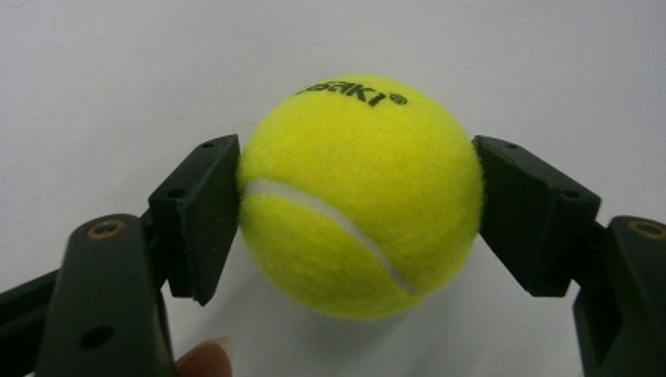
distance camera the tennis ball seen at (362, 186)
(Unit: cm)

Close to 7.5 cm.

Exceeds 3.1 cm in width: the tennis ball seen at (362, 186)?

Yes.

